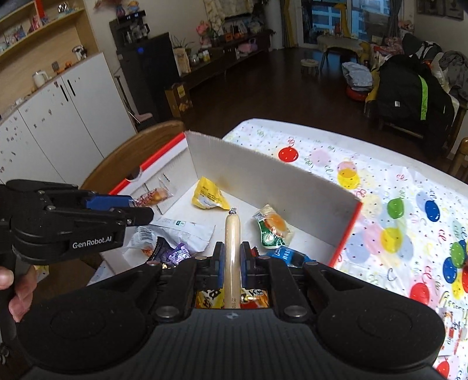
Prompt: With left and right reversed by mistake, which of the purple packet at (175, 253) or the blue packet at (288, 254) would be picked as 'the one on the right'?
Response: the purple packet

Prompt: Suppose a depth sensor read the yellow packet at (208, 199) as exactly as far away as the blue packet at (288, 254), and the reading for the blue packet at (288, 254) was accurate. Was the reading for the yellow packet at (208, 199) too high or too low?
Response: too low

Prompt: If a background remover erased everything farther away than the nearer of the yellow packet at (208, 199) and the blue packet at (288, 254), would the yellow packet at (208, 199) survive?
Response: no

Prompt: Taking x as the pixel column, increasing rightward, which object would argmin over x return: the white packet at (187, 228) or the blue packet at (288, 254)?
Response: the white packet

